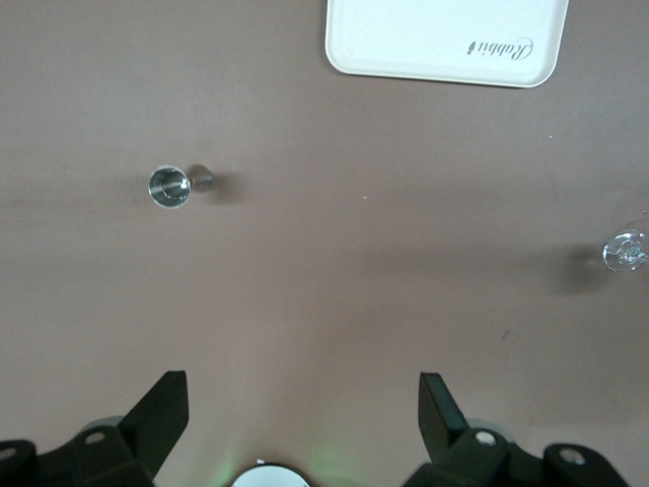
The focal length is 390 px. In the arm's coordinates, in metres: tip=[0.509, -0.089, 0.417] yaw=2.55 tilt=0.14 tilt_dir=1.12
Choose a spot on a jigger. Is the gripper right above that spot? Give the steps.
Jigger: pixel (170, 187)
Going straight down, the gripper lands at: (314, 226)
Error right in the image ≈ -0.164 m
Error up in the image ≈ 0.069 m
Image right, in the arm's axes = (cos(yaw), sin(yaw)) = (cos(2.55), sin(2.55)) = (-0.830, 0.558)
Image up, in the arm's axes = (-sin(yaw), cos(yaw)) = (-0.558, -0.830)
Move = error right * image right + error up * image up = -0.164 * (-0.830, 0.558) + 0.069 * (-0.558, -0.830) = (0.098, -0.149) m
Goal = tip + move = (0.509, -0.089) + (0.098, -0.149) = (0.607, -0.238) m
Distance to move = sqrt(0.098^2 + (-0.149)^2) = 0.178 m
Lined up (within 0.02 m)? 0.178 >= 0.02, so no
